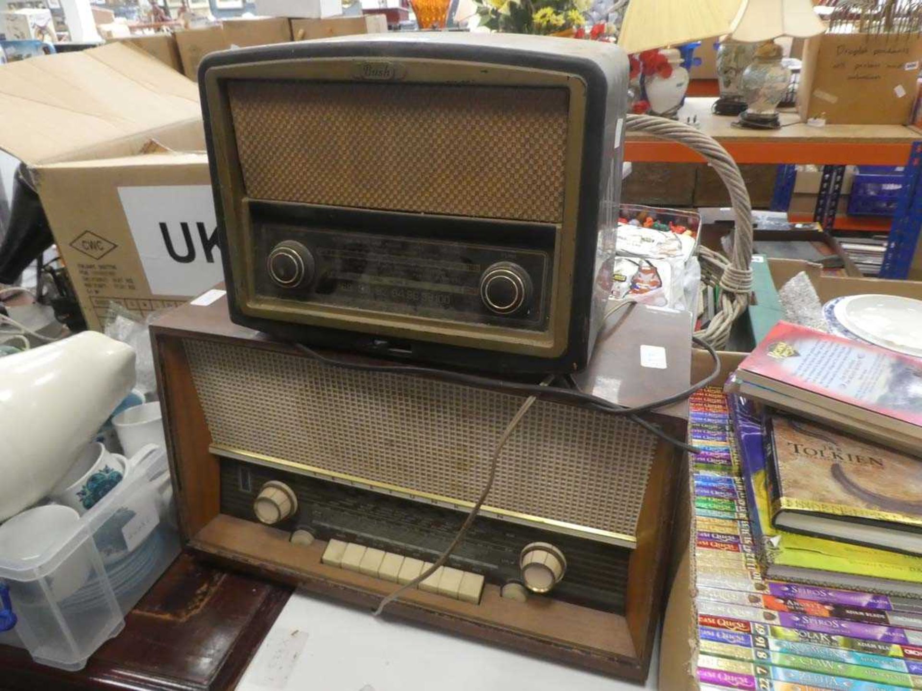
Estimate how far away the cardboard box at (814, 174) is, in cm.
233.0
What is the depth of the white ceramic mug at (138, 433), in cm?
73.3
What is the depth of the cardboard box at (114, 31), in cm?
294.2
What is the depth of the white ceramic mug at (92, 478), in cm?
64.0
